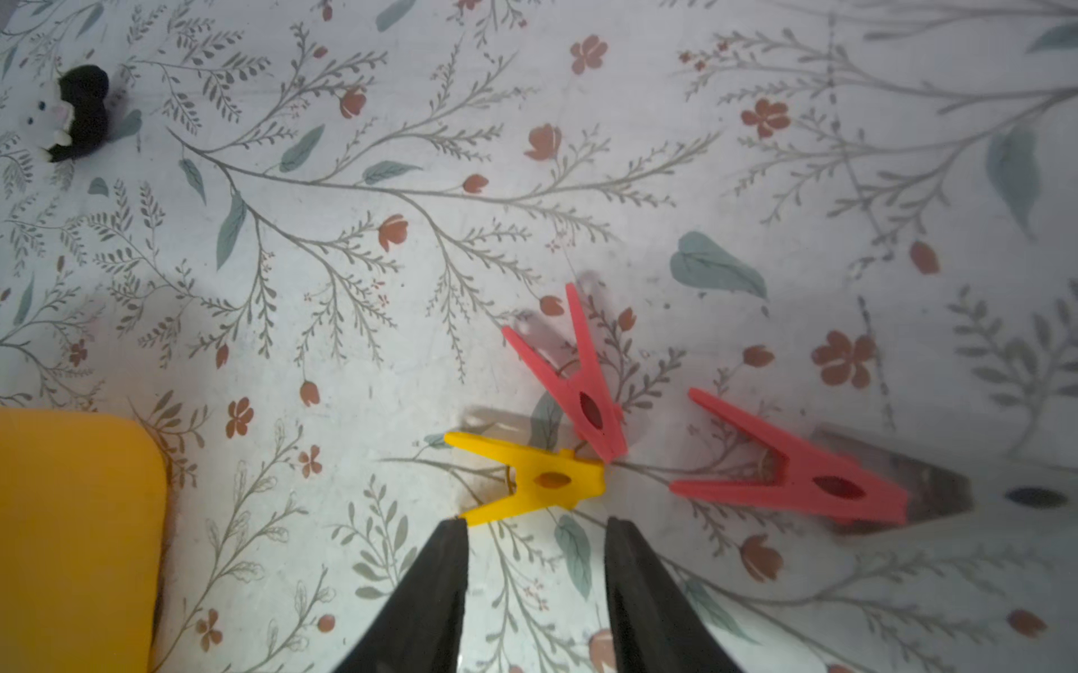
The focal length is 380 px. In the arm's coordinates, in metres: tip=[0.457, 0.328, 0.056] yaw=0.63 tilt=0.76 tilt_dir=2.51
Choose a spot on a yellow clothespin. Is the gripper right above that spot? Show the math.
Yellow clothespin: pixel (542, 481)
Where the gripper would land: (563, 519)
Offset right in the image ≈ -0.004 m
Offset up in the image ≈ 0.013 m
Image right, in the arm's axes = (cos(yaw), sin(yaw)) = (cos(0.63), sin(0.63)) = (0.808, 0.589)
Image up, in the arm's axes = (-sin(yaw), cos(yaw)) = (-0.589, 0.808)
Move = offset right * image right + offset up * image up = -0.004 * (0.808, 0.589) + 0.013 * (-0.589, 0.808) = (-0.011, 0.008) m
Target = tip + move = (0.457, 0.328) + (-0.011, 0.008) = (0.446, 0.336) m
Length of the move = sqrt((-0.011)^2 + 0.008^2) = 0.014 m
Lined up (within 0.02 m)? 0.014 < 0.02, so yes
